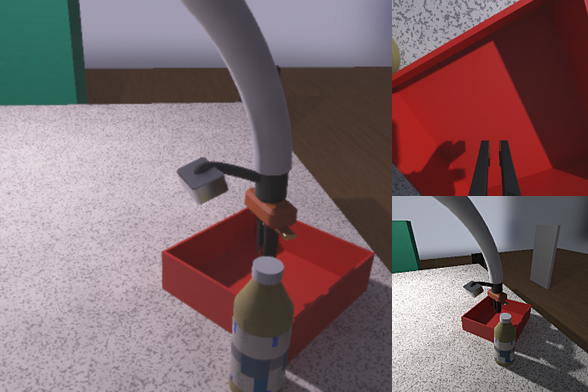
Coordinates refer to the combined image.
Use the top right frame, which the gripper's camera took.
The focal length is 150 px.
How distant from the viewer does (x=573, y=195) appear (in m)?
0.168

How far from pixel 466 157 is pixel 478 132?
0.049m

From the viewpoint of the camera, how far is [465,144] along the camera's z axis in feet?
0.689

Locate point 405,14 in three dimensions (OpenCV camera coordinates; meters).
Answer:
(-0.092, -0.090, 0.160)

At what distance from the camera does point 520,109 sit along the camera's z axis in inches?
7.27

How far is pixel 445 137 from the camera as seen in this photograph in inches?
8.19

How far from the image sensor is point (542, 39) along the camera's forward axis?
155 millimetres

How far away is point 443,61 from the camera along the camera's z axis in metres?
0.171

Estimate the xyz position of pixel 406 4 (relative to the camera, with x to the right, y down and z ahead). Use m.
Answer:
(-0.088, -0.099, 0.156)

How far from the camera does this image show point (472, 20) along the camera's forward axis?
0.514ft

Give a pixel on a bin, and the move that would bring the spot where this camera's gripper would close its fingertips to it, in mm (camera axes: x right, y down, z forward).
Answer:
(510, 99), offset (22, -45, 45)

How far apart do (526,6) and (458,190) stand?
242 mm

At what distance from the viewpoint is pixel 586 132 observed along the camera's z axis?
188 millimetres
